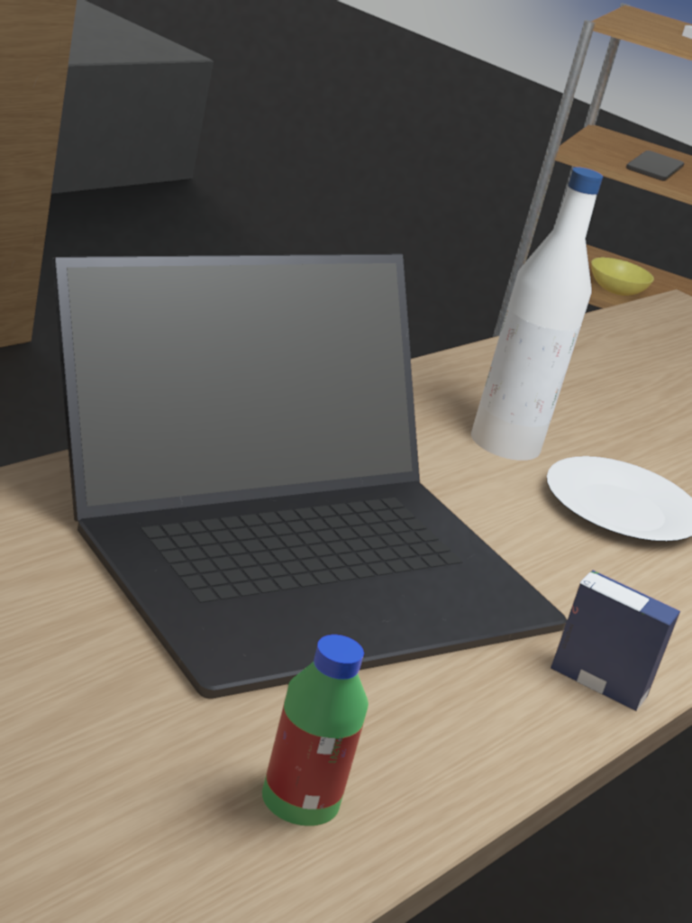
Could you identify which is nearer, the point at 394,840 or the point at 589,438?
the point at 394,840

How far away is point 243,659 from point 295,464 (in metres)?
0.28

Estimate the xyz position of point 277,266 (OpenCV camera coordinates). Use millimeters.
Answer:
(-62, -177, 1367)

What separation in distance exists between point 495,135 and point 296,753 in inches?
184.34

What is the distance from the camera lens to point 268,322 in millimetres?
1360

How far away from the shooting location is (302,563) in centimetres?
127.1

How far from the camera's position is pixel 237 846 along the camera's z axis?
0.97 meters

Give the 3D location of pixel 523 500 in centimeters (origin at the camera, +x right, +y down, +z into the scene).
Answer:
(17.5, 3.9, 148.9)

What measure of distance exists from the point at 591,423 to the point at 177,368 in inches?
22.53

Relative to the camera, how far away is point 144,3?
238.39 inches

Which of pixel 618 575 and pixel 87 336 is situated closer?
pixel 87 336

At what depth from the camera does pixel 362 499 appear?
4.568 feet

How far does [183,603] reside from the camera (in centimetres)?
118.0

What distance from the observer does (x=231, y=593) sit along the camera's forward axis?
1205 mm

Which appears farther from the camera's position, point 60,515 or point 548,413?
point 548,413

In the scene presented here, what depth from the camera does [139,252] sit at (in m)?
3.66

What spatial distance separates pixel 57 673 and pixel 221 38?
505.9 centimetres
